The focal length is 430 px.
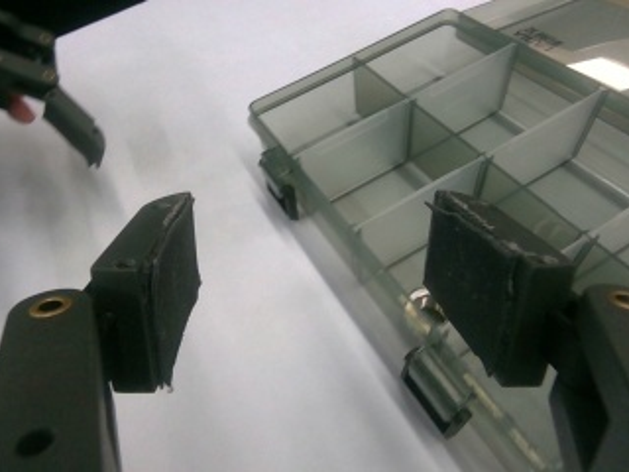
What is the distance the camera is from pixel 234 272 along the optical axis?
0.209m

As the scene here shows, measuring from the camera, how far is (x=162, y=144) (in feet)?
0.896

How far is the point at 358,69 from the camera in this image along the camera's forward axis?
0.749 feet

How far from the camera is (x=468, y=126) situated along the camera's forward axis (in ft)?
0.800

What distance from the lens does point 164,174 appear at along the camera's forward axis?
0.257 metres

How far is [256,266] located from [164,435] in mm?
84

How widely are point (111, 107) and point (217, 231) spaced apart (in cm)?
15.8

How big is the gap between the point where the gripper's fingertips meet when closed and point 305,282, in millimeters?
90

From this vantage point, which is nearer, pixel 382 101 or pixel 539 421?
pixel 539 421

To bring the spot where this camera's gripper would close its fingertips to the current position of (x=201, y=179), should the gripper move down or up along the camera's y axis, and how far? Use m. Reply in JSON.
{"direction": "up", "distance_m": 0.040}

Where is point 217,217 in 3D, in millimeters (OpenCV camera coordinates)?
(-54, -10, 231)

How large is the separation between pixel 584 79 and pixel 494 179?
6.9 centimetres

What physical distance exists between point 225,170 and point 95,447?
21.7 cm

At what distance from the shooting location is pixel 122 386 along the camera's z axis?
0.077 metres

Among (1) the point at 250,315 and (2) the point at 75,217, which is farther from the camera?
(2) the point at 75,217

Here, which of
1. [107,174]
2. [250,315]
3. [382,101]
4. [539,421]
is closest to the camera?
[539,421]

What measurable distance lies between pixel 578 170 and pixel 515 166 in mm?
45

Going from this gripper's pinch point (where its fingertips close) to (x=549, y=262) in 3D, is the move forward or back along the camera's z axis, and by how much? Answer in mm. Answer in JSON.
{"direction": "back", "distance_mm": 37}

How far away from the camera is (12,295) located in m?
0.217

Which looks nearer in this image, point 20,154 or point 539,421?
point 539,421

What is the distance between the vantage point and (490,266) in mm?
84

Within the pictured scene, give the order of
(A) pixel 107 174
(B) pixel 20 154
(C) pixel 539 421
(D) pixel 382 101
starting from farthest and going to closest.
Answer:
(B) pixel 20 154
(A) pixel 107 174
(D) pixel 382 101
(C) pixel 539 421

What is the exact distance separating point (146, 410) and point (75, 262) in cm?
9.8

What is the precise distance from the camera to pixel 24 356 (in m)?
0.058

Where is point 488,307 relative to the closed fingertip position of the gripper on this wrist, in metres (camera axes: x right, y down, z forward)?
(0.033, 0.007, -0.027)

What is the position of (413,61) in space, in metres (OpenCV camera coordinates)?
(0.057, -0.101, 0.252)

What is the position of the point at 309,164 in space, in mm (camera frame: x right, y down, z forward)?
(-3, -33, 199)
